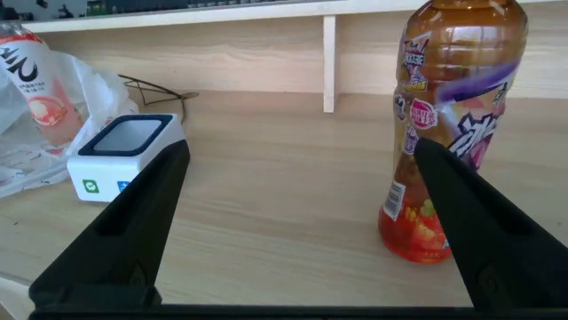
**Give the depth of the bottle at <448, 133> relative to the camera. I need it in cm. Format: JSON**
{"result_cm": 17.6}

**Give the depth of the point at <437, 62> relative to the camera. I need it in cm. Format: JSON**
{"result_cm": 16.2}

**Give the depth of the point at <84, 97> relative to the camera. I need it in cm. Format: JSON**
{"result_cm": 51.7}

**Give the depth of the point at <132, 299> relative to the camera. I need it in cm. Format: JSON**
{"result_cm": 6.2}

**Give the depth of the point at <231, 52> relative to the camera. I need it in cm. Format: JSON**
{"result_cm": 62.6}

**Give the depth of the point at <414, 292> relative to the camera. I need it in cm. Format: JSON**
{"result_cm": 22.2}

